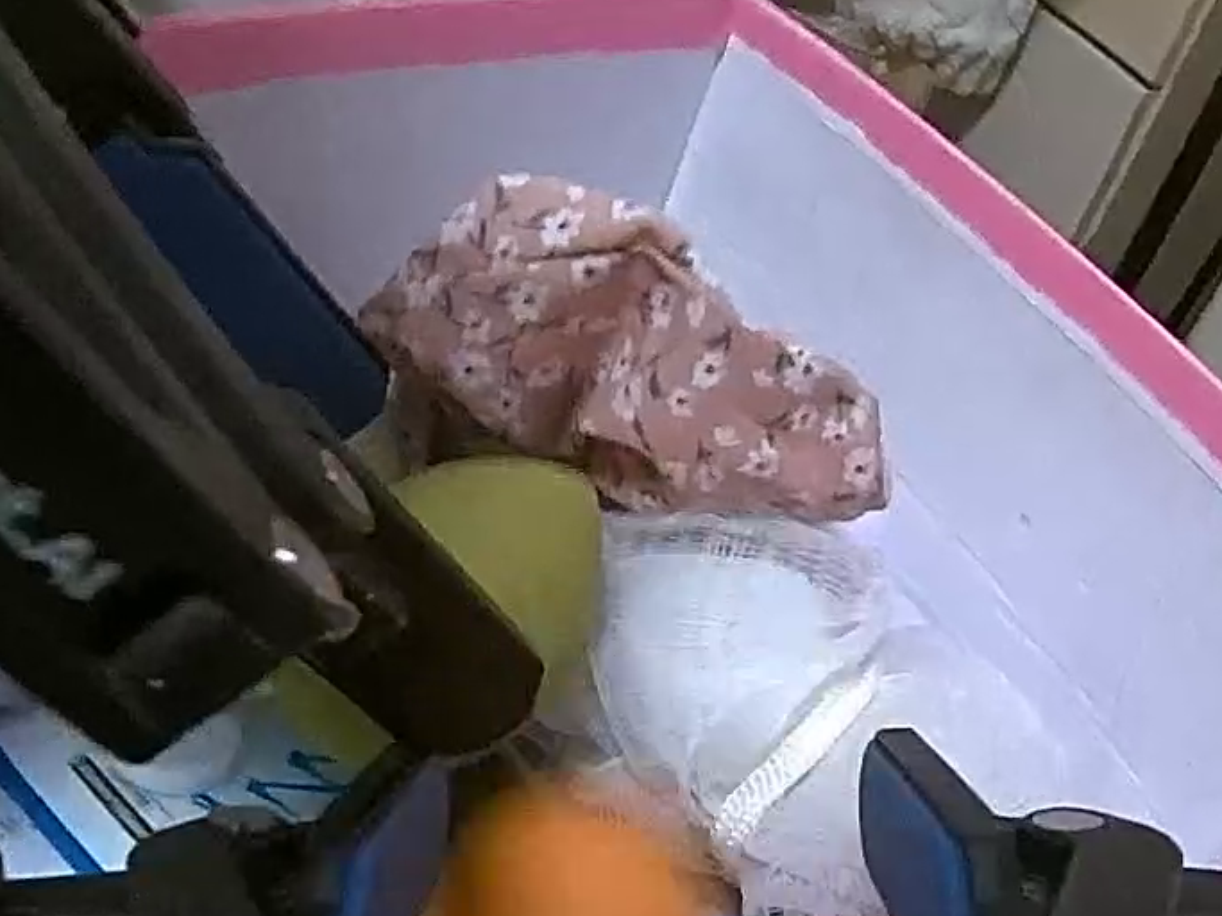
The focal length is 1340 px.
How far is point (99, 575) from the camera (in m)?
0.09
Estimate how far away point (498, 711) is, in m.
0.15
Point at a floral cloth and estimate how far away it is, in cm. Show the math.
Position in the image: (564, 319)
Edges: (405, 264), (884, 458)
Apparent size = √((884 − 405)² + (458 − 264)²) = 517 px
Actual size ≈ 7.8 cm
Depth = focal length × actual size / apparent size = 1340 × 7.8 / 517 = 20.2 cm
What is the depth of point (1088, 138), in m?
1.10
